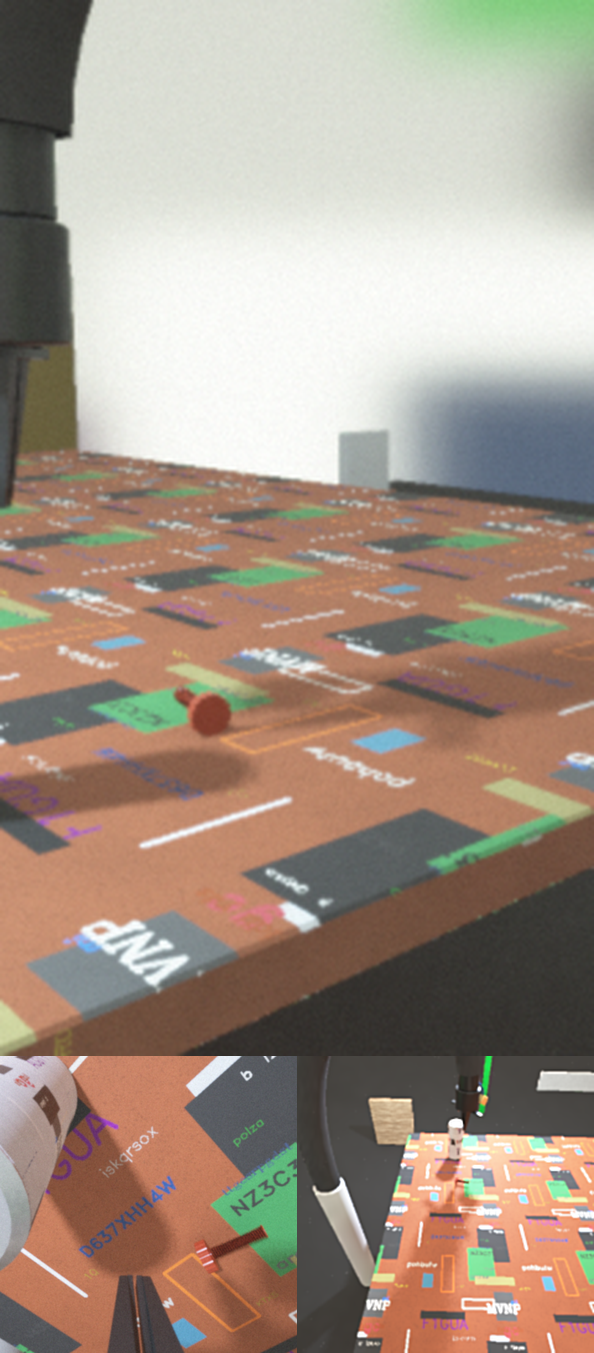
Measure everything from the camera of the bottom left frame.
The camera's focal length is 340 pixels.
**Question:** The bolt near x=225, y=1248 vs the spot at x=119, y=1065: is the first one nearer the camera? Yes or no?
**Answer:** no

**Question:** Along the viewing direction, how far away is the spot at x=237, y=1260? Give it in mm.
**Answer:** 269

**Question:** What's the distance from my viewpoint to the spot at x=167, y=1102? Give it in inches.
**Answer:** 8.0

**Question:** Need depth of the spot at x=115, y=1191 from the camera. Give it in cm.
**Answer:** 23.0

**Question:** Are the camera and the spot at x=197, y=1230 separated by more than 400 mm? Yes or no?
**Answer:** no

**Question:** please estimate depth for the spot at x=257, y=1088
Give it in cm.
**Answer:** 20.5

